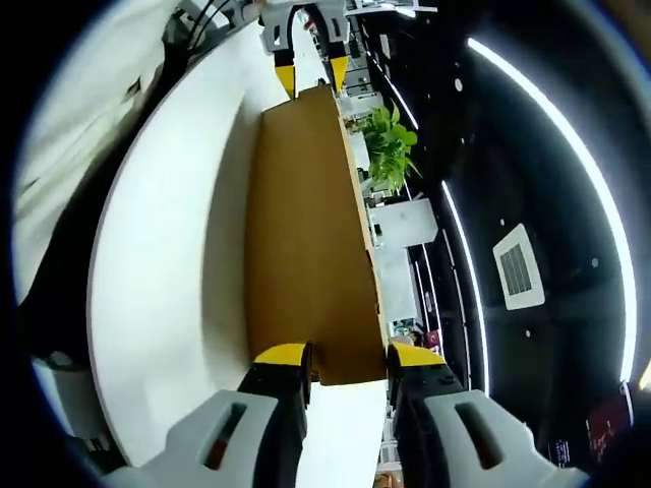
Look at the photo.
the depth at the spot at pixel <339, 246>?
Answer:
approximately 136 millimeters
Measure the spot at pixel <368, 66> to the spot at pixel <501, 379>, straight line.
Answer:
approximately 7872 millimeters
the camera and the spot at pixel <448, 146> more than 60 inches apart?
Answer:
yes
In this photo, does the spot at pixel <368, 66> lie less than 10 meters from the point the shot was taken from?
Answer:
yes
